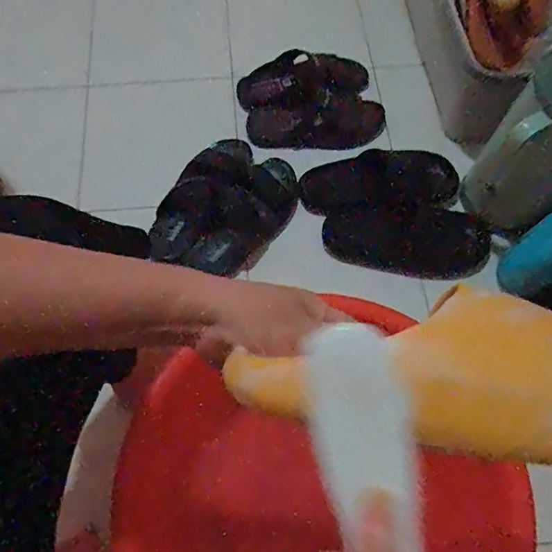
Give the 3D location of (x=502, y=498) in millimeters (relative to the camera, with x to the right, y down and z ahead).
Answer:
(100, 98, 208)

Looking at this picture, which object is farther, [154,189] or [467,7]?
[154,189]

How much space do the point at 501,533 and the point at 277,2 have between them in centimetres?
129.8

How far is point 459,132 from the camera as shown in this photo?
920 mm

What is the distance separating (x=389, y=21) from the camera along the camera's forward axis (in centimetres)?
121.5

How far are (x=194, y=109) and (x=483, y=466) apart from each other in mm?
962

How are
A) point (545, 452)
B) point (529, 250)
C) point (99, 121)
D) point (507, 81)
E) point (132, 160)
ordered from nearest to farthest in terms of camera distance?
point (545, 452) → point (529, 250) → point (507, 81) → point (99, 121) → point (132, 160)

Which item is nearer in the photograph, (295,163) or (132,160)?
(295,163)

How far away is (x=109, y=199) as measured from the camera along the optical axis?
107.1cm

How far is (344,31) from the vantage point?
4.149 feet

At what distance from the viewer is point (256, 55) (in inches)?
50.72

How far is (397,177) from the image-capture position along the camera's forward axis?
896 mm

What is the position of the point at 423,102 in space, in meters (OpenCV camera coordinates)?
(0.296, -0.349, 0.949)

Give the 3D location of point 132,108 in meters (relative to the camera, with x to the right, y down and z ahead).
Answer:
(-0.291, -0.339, 0.956)

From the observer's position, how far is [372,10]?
1.221 m

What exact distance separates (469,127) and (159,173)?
2.147 ft

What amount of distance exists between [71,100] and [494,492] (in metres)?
0.917

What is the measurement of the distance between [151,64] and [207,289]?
2.949ft

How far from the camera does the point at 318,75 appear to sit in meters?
0.966

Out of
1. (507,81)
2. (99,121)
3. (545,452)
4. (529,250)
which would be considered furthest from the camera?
(99,121)

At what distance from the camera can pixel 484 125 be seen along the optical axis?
889 mm

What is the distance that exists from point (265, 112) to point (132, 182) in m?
0.346

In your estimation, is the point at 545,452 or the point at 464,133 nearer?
the point at 545,452
